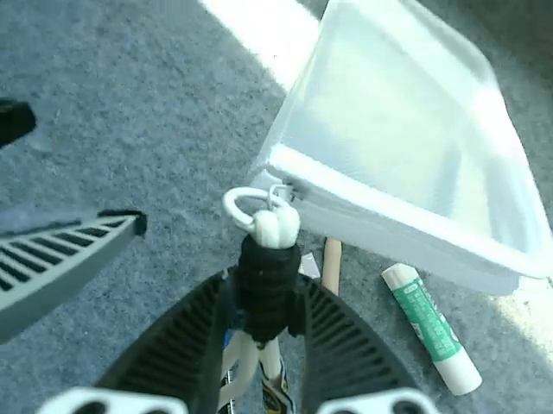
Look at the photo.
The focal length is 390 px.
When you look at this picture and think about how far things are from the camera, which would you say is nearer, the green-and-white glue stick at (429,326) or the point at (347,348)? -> The nearer one is the point at (347,348).
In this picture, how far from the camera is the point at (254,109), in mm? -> 269 millimeters from the camera.
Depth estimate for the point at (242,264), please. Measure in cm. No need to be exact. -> About 11 centimeters from the camera.
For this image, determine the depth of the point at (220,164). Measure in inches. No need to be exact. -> Around 10 inches.
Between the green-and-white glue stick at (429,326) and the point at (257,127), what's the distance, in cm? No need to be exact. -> Roughly 17 centimeters in a straight line.
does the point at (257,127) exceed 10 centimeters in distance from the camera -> Yep.
